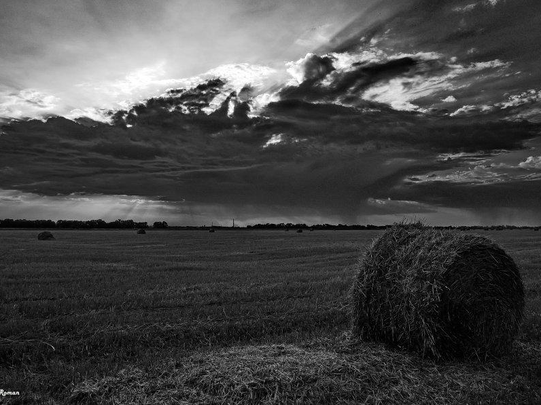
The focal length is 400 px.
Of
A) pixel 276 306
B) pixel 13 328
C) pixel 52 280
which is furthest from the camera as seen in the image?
pixel 52 280

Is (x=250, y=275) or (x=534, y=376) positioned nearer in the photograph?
(x=534, y=376)

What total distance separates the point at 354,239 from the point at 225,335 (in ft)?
144

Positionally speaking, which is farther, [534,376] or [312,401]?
[534,376]

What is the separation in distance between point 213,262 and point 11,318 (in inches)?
588

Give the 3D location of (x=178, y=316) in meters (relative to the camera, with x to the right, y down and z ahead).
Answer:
(-2.35, 2.91, 10.08)

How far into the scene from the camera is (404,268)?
800 cm

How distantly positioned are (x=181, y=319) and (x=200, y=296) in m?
2.79

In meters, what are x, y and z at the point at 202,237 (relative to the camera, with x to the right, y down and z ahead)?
(-10.45, 5.44, 60.55)

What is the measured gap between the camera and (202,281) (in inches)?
624

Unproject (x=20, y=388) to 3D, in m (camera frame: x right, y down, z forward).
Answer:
(-3.71, 2.76, 5.81)

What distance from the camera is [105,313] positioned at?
34.3ft

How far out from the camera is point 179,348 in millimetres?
7829

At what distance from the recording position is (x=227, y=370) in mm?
5895

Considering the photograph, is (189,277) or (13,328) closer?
(13,328)

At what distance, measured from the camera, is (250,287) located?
14.0 m

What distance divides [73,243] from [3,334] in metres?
36.7

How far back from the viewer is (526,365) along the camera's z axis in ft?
23.5

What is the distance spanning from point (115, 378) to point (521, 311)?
7.56 metres

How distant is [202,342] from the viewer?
8.26 metres

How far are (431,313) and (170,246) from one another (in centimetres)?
3543

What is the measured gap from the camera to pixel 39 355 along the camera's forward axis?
24.4 ft

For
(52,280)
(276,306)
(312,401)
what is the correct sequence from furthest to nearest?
(52,280) → (276,306) → (312,401)
